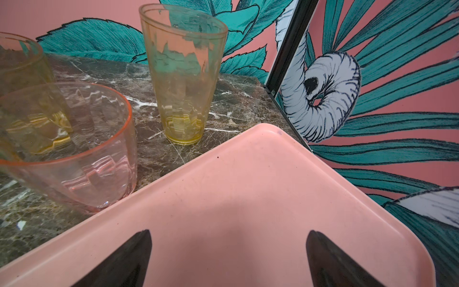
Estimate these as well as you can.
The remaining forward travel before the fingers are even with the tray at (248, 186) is 11.0 centimeters.
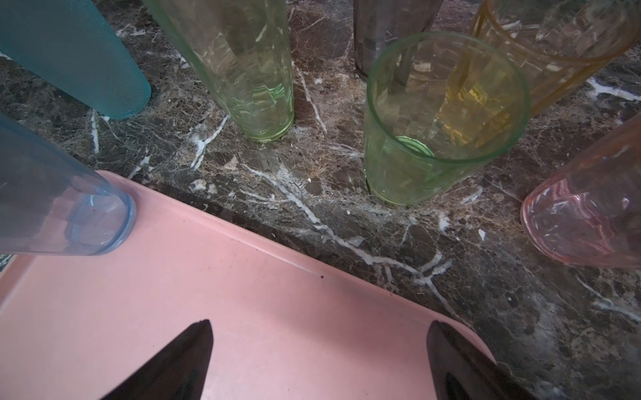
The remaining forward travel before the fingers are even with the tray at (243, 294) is 7.1 centimeters.
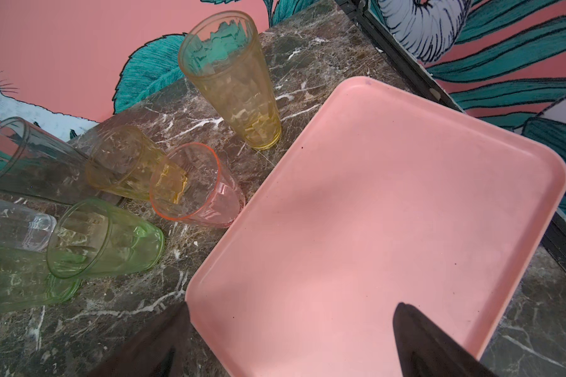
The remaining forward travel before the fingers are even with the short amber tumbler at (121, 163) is 20.9 centimeters.
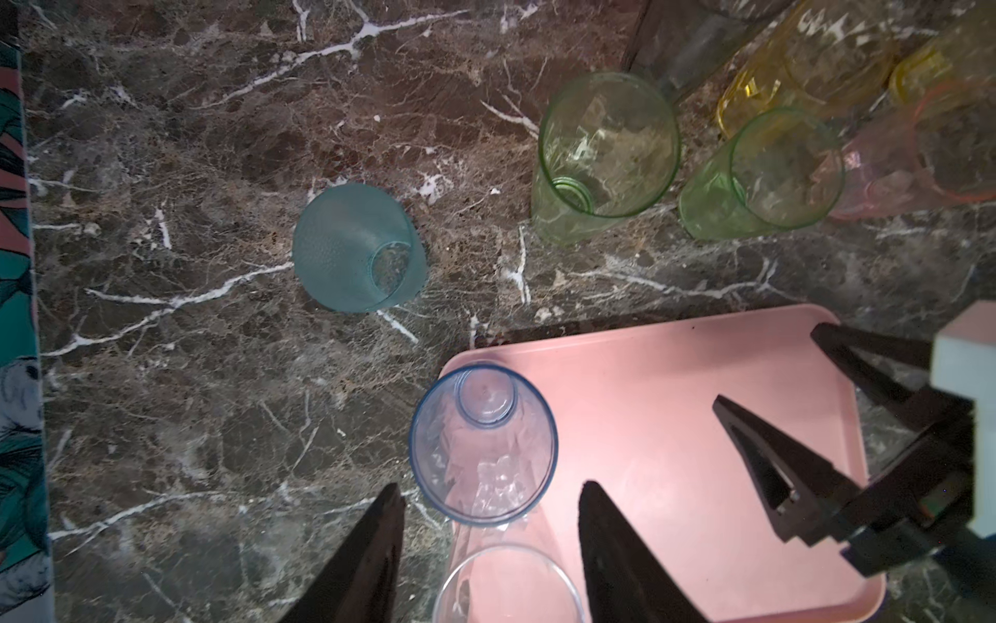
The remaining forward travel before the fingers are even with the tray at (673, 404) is 19.2 centimeters.
